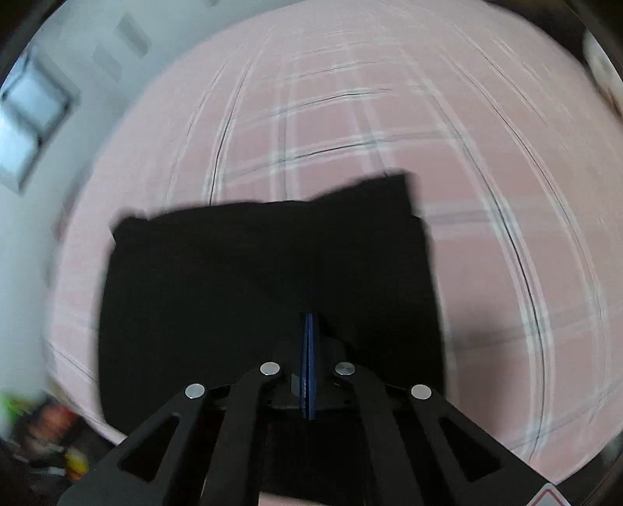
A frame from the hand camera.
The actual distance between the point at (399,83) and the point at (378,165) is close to 13.3 cm.
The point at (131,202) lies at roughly 26.9 cm from the camera.
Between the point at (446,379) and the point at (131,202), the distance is 41.2 cm.
